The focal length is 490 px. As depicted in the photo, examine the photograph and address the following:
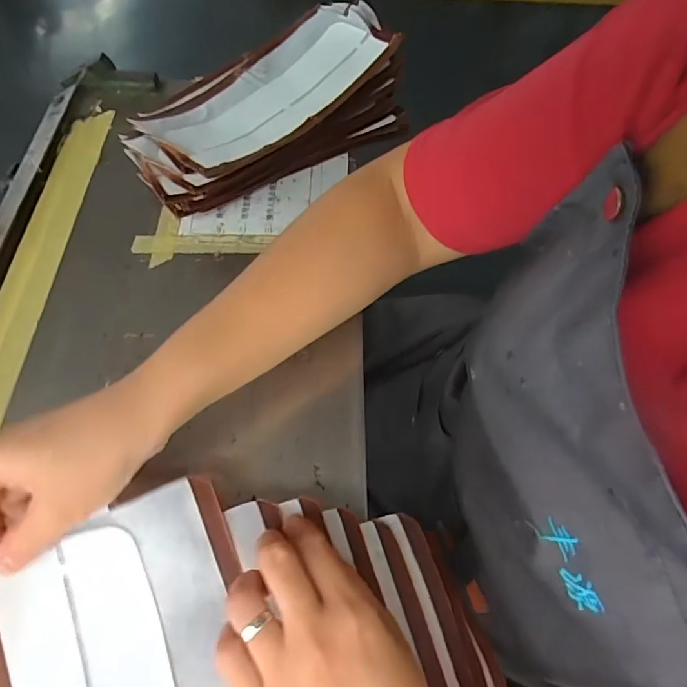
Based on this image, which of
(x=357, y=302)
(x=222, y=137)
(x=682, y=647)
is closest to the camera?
(x=682, y=647)

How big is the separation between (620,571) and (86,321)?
1.663ft

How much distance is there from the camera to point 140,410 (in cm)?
24.1

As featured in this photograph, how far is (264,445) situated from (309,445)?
0.098 feet

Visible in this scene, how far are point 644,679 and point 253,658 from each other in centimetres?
15.4

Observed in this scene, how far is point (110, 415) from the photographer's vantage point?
235 mm

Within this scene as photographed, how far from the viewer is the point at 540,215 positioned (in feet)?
0.84

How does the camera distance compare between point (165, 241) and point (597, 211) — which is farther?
point (165, 241)

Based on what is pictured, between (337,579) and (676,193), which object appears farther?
(337,579)

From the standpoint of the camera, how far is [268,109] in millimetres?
395

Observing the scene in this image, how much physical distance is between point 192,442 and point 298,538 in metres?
0.11

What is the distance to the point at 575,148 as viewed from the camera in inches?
8.65

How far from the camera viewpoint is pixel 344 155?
17.43 inches

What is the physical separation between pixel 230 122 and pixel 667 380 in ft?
1.15

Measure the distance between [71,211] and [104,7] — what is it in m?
2.42

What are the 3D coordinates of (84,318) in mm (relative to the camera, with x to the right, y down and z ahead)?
(-281, -28, 510)

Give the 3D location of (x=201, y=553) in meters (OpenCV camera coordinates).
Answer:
(-0.078, 0.113, 0.271)

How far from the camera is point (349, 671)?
212 millimetres

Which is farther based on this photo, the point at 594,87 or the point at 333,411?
the point at 333,411

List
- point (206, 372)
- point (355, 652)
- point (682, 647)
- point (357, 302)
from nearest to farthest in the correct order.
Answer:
point (682, 647) < point (355, 652) < point (206, 372) < point (357, 302)

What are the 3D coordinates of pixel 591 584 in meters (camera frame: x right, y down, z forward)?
(0.100, 0.097, 0.214)

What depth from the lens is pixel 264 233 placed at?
1.310 feet

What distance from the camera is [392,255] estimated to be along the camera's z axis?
31.7 cm
